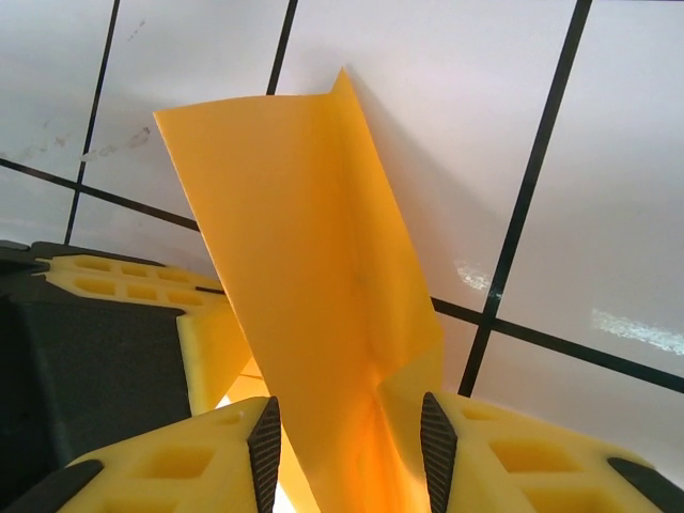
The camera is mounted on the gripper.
distance from camera to the spot at pixel (181, 188)? (in centimeters) Answer in a sentence. From where the picture was taken, the spot at pixel (181, 188) is about 18.2 cm away.
34 cm — is the spot at pixel (409, 141) closer than that to the camera? (yes/no) yes
Give me the direct distance from the spot at pixel (409, 141) to the spot at pixel (153, 50). (in centimeters) Answer in a sentence. The vector from the spot at pixel (409, 141) to the spot at pixel (153, 50) has a length of 13.1 cm.
is the spot at pixel (447, 402) nearer to camera compared to the spot at pixel (58, 449)
(yes/no) yes
Tell me the distance between the camera and the spot at pixel (153, 50). (in centimeters) Answer in a sentence. As far as I can tell, the spot at pixel (153, 50) is 19.0 cm from the camera.
